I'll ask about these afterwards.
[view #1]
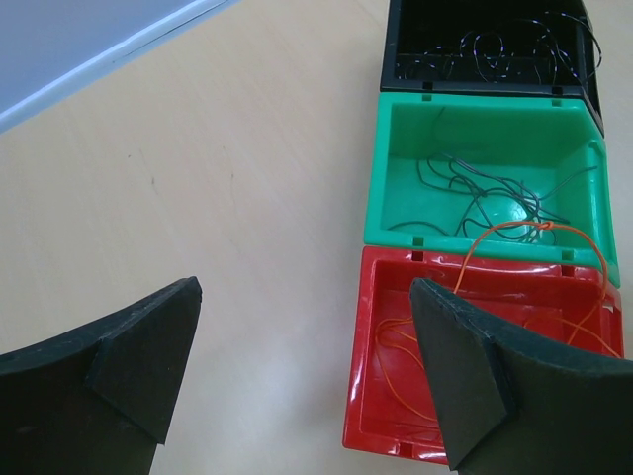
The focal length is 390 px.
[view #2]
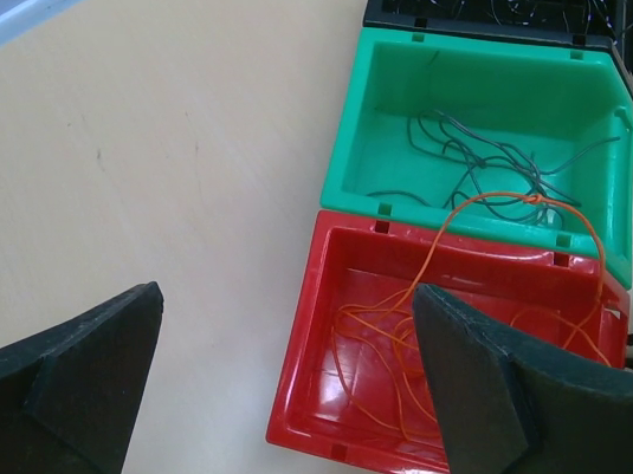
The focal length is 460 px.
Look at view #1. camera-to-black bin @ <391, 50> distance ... 292 mm
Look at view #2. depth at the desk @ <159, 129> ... 357 mm
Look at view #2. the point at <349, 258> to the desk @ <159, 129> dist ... 187 mm
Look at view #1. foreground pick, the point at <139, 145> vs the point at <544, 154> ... the point at <544, 154>
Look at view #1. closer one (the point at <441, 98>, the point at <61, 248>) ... the point at <441, 98>
